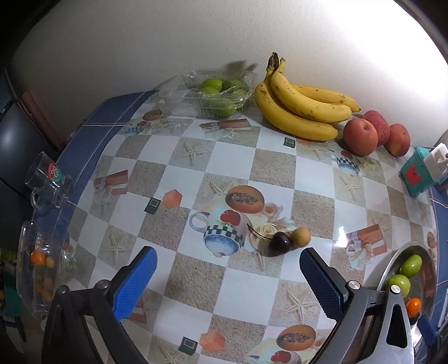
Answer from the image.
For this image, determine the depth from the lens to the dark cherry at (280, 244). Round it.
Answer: 0.19 m
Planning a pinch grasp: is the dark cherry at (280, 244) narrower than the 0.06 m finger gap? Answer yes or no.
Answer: Yes
